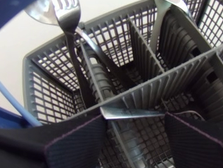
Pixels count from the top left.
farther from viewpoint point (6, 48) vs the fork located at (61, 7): point (6, 48)
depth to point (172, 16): 14.2cm
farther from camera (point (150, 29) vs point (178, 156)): point (150, 29)
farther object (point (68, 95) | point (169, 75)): point (68, 95)
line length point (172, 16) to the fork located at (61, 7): 10.7cm
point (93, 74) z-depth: 13.5cm
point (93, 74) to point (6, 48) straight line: 31.7cm
